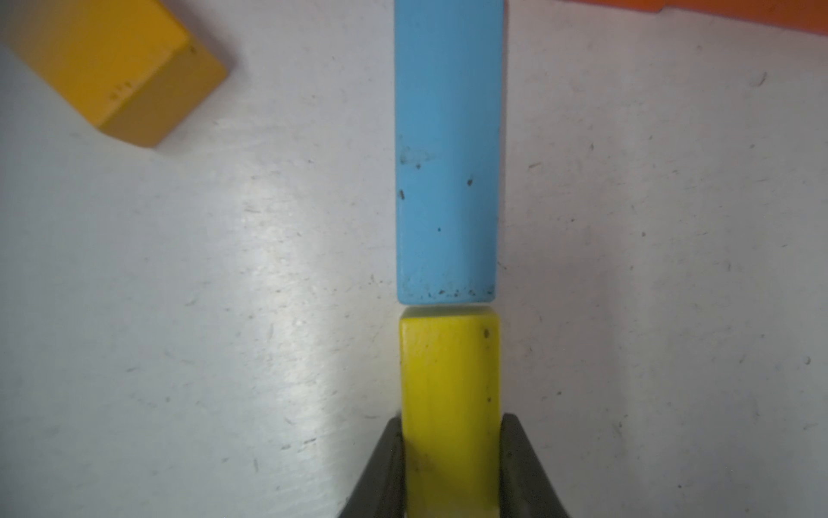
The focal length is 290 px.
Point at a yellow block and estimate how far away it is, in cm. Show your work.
Position in the image: (449, 380)
Opposite edges: (401, 412), (500, 411)
Apparent span = sqrt((500 - 401)**2 + (412 - 411)**2) = 99 px
True span ~ 2.7 cm
Depth = focal length * true span / apparent span = 290 * 2.7 / 99 = 7.9 cm
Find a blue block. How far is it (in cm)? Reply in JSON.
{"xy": [447, 152], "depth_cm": 7.9}
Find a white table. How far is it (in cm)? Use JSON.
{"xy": [180, 314], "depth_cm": 8.2}
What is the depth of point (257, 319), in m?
0.09
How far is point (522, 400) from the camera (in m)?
0.10
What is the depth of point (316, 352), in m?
0.09
